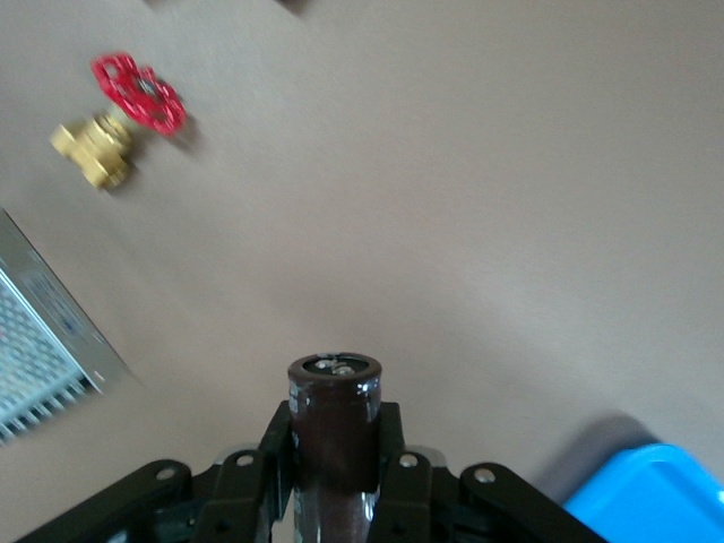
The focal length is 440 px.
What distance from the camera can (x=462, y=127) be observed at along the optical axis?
0.967 feet

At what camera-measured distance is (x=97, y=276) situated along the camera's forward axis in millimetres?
291

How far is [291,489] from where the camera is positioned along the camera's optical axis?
0.147 m

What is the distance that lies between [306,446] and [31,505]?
31.1cm

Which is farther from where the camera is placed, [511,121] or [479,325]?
[479,325]

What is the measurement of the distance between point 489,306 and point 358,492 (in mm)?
215

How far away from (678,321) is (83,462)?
1.510ft

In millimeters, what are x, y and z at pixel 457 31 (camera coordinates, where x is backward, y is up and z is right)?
(-283, 159, 60)

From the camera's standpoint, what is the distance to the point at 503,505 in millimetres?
98

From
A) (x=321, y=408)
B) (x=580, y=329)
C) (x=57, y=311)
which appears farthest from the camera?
(x=580, y=329)

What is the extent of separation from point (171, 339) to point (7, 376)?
94 millimetres

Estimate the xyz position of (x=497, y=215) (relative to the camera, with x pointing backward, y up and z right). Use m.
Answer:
(-0.309, 0.043, 0.093)

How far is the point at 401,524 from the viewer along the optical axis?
86 millimetres

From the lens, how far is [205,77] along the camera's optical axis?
274 millimetres

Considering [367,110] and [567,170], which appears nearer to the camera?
[367,110]

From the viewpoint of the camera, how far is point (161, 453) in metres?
0.319

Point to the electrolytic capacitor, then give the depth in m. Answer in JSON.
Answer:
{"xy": [334, 434], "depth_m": 0.130}

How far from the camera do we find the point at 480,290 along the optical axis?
31.9cm
